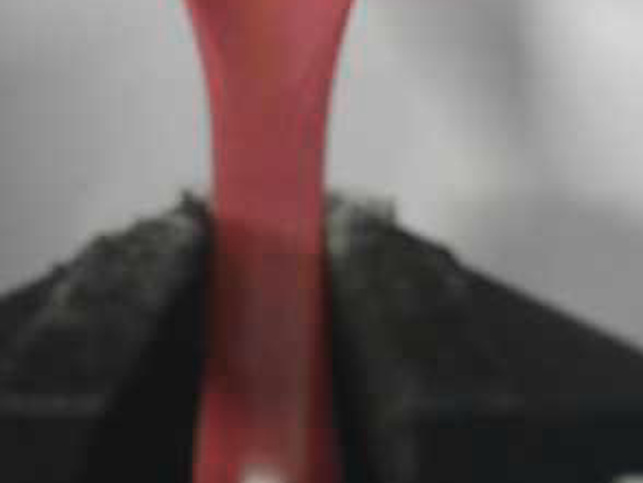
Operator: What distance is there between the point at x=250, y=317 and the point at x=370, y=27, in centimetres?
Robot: 8.4 centimetres.
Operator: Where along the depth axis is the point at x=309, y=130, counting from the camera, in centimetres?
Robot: 16.0 centimetres.
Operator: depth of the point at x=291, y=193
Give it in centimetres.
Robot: 15.7 centimetres.
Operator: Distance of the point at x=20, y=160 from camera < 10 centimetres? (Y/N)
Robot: N.
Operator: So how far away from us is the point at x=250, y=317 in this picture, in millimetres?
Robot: 153 millimetres.
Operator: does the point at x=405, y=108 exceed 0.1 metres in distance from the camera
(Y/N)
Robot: Y.
